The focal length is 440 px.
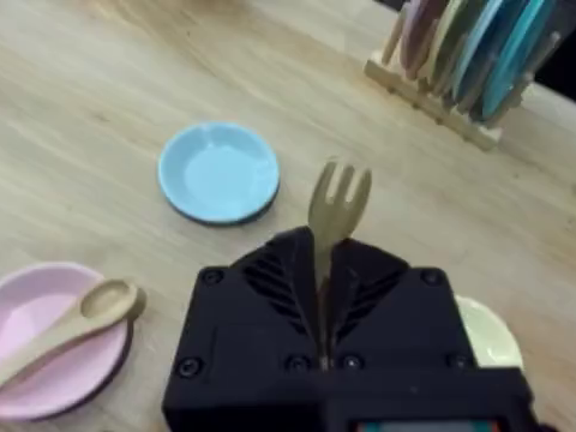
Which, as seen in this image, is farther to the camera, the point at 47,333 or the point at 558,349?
the point at 558,349

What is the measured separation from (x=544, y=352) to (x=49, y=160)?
34.7cm

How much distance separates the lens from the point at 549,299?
11.72 inches

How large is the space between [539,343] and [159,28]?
37.1cm

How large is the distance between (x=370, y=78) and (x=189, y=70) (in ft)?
0.49

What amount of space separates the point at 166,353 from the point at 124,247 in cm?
7.0

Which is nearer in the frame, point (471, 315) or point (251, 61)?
point (471, 315)

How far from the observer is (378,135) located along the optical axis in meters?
0.34

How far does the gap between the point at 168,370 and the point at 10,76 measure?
23.7 cm

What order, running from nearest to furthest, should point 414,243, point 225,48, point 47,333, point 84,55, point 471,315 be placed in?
point 47,333
point 471,315
point 414,243
point 84,55
point 225,48

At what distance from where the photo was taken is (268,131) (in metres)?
0.33

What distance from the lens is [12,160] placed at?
29.2 cm

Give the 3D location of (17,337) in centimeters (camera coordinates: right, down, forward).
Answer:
(-14.0, 6.3, 23.9)

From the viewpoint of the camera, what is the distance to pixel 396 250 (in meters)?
0.30

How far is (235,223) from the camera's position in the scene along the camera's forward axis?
11.50 inches

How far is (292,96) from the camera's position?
0.35 meters

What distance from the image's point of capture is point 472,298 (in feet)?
0.95

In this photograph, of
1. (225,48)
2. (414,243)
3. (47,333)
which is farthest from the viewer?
(225,48)

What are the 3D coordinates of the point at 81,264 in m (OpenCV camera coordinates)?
(-0.121, 0.028, 0.267)

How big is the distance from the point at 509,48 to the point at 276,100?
0.560ft

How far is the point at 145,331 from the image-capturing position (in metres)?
0.25

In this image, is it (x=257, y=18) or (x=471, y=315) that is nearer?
(x=471, y=315)

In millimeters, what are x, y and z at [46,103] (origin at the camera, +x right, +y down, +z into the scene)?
(-167, -78, 316)
